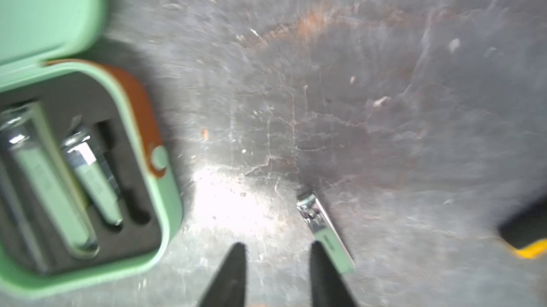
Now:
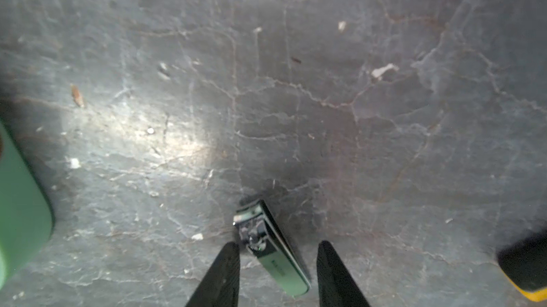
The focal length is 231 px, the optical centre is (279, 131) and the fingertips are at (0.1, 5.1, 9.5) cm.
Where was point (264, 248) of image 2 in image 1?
[319, 223]
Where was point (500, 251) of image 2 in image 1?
[499, 225]
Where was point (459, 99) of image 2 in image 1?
[433, 112]
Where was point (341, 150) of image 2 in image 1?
[362, 153]
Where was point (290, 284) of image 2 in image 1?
[340, 260]
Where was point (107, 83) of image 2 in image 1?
[222, 124]
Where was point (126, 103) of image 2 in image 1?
[231, 135]
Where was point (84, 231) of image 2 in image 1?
[195, 225]
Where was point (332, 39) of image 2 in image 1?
[348, 87]
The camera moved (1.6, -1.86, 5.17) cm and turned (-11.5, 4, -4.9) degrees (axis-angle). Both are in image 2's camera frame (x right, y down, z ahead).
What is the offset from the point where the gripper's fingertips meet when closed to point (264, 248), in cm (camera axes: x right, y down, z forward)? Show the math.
Match in image 1: (319, 223)
Lens distortion: small
Corrected for the turn = (319, 223) rotated by (11.5, -4, 4.9) degrees = (295, 174)
Disparity in y = 174 - 248 = -74 px
Pixels from centre = 174 - 131 = 43 px
Depth = (focal length · move down - pixels from centre · move ahead) / disparity = (231 · (-1.86) - 43 · 5.17) / (-74) = (-429.66 - 222.31) / (-74) = -651.97 / (-74) = 8.8 cm
Right of the camera ≈ -0.5 cm
Down from the camera ≈ 4.2 cm
Offset = (right, down, depth) - fingertips = (-0.5, 4.2, 8.8) - (0.1, 5.1, 9.5) = (-0.6, -0.9, -0.7) cm
Between the fingers? maybe
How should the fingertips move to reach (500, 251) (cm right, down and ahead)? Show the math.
Match in image 1: (499, 225)
Lens distortion: small
Corrected for the turn = (499, 225) rotated by (11.5, -4, 4.9) degrees = (452, 186)
Disparity in y = 186 - 251 = -65 px
Pixels from centre = 186 - 131 = 55 px
Depth = (focal length · move down - pixels from centre · move ahead) / disparity = (231 · (-1.86) - 55 · 5.17) / (-65) = (-429.66 - 284.35) / (-65) = -714.01 / (-65) = 11.0 cm
Right of the camera ≈ 10.6 cm
Down from the camera ≈ 5.4 cm
Offset = (right, down, depth) - fingertips = (10.6, 5.4, 11.0) - (0.1, 5.1, 9.5) = (10.5, 0.3, 1.5) cm
Between the fingers? no
